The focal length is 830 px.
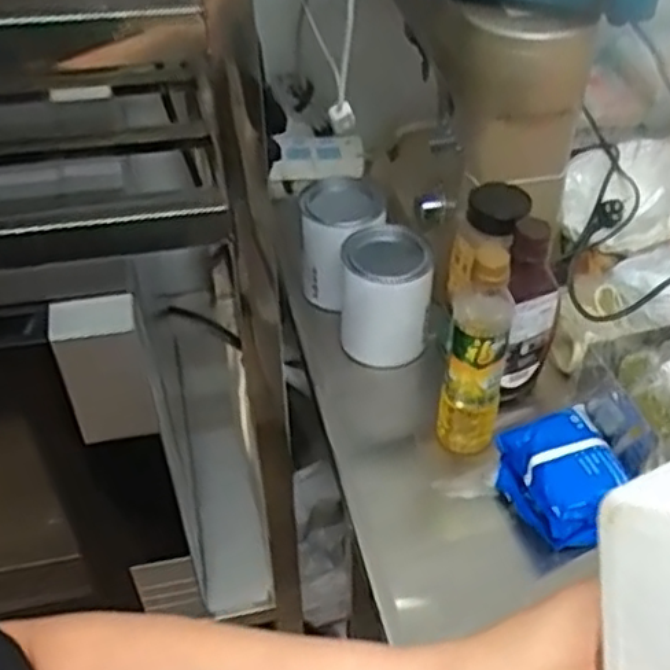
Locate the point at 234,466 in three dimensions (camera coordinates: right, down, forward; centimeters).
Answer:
(-13.9, 18.4, 115.7)

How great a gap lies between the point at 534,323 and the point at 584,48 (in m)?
0.266

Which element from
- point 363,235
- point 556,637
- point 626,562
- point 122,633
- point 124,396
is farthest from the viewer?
point 363,235

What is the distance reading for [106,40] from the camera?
68.3 centimetres

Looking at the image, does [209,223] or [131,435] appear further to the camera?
[131,435]

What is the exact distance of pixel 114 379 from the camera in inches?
26.42

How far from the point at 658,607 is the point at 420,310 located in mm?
676

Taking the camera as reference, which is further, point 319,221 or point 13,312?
point 319,221

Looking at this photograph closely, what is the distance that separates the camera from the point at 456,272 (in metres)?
0.901

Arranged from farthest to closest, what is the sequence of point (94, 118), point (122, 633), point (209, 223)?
point (94, 118), point (209, 223), point (122, 633)

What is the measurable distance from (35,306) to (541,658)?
495mm

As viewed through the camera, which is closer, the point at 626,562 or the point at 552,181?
the point at 626,562

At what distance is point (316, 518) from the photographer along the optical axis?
1293 mm

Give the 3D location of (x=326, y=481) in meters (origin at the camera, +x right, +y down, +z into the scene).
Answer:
(-0.014, 0.226, 1.267)

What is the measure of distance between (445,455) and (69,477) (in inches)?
15.11

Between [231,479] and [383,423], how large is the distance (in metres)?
0.256

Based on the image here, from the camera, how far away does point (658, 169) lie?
3.350ft

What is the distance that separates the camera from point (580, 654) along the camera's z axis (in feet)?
0.960

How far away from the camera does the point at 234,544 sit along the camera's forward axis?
109.2cm

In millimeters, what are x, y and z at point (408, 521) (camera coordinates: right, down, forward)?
(92, 236, 1030)

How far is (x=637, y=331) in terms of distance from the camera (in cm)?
88.1

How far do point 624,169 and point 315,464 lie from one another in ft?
2.015

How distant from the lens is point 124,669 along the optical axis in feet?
1.209
